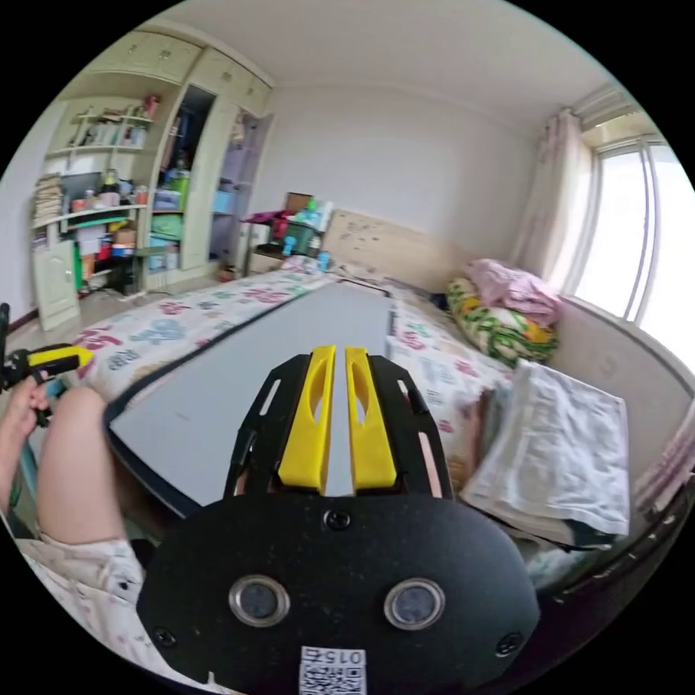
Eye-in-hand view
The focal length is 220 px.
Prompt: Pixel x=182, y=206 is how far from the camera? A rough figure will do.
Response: 184 centimeters

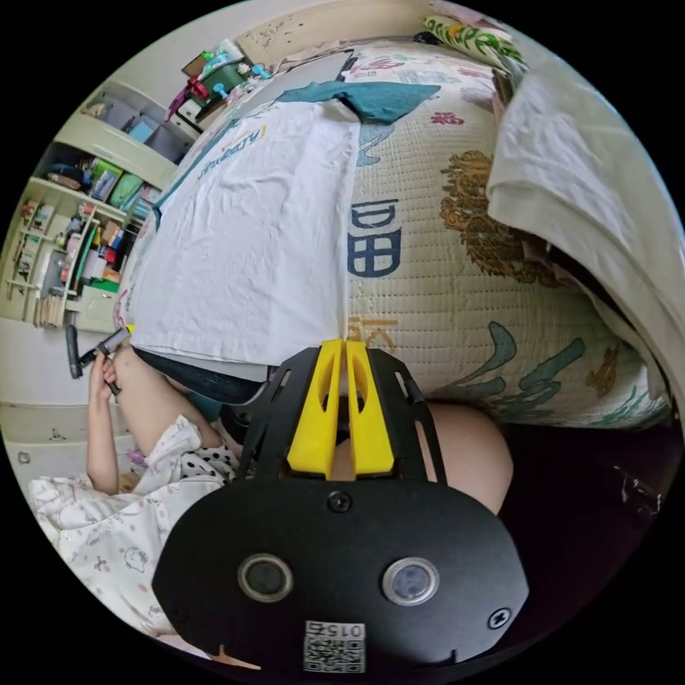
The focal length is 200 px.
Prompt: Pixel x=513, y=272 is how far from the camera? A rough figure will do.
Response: 14 centimeters

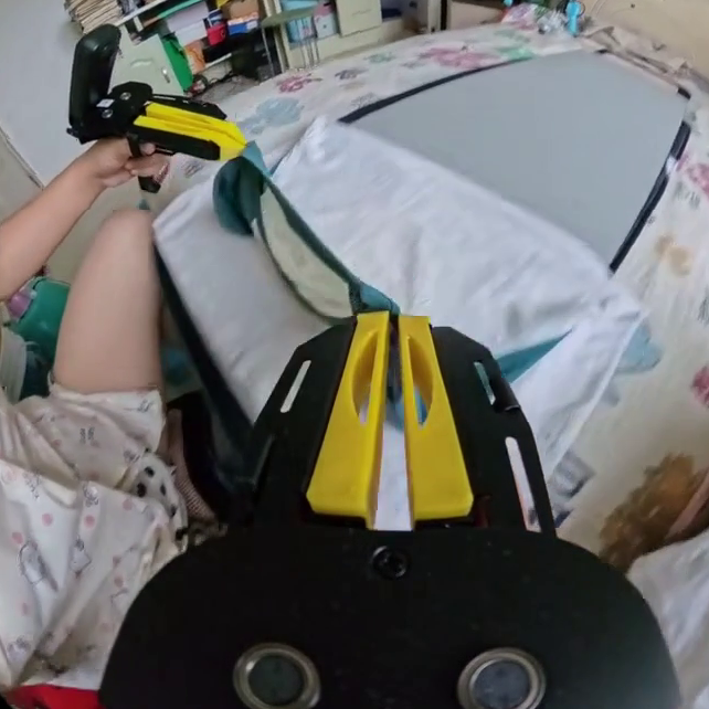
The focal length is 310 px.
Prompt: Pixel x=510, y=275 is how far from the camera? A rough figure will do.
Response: 33 centimeters

